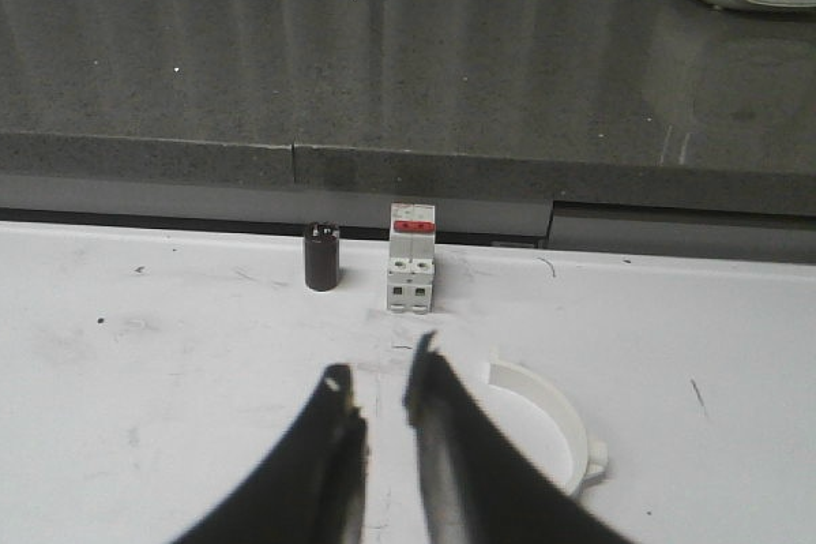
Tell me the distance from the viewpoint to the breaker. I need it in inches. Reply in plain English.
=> The depth of the breaker is 20.2 in.
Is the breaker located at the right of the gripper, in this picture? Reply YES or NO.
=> YES
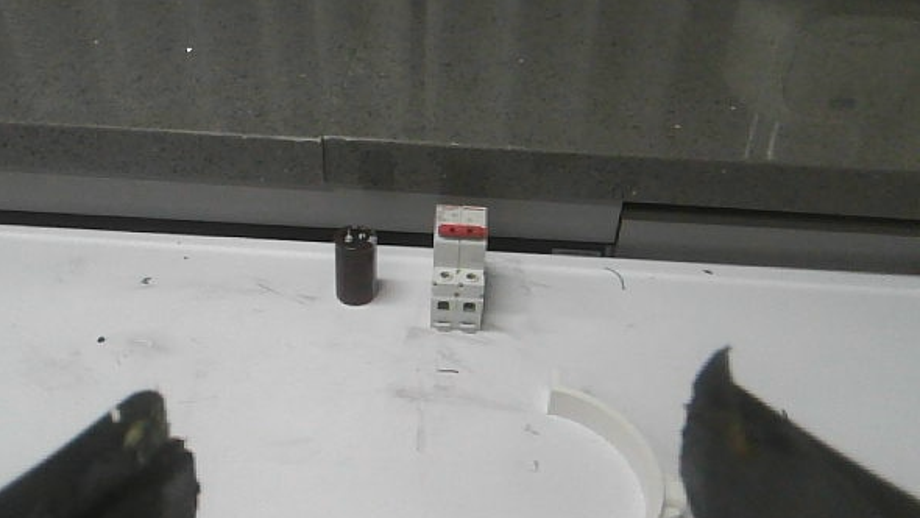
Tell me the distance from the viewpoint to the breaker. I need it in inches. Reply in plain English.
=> The depth of the breaker is 20.1 in.
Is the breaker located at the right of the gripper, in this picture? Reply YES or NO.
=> YES
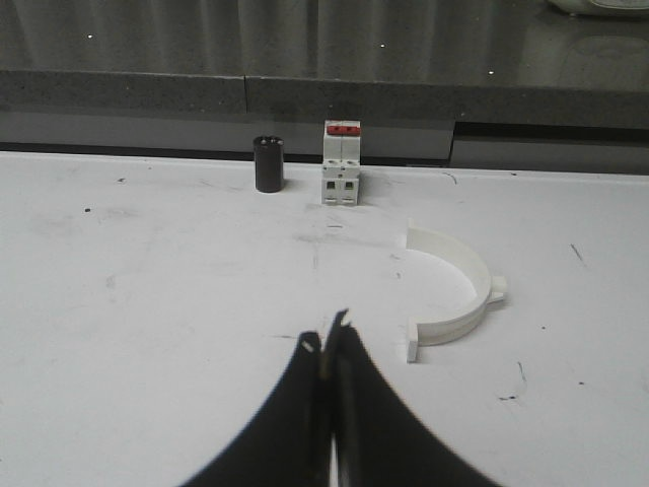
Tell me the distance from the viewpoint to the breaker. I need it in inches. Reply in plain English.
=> The depth of the breaker is 18.6 in.
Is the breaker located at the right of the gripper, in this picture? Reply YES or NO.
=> YES
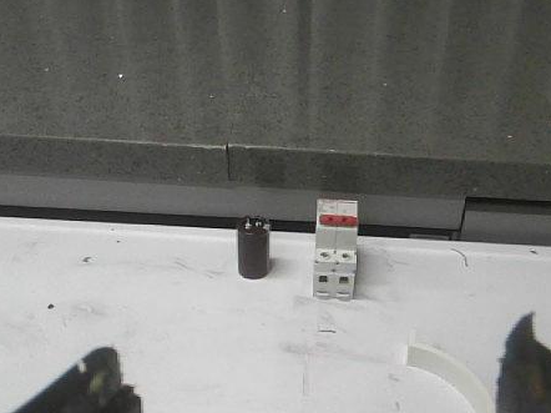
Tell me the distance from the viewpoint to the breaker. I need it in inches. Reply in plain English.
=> The depth of the breaker is 20.4 in.
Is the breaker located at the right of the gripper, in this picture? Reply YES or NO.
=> YES
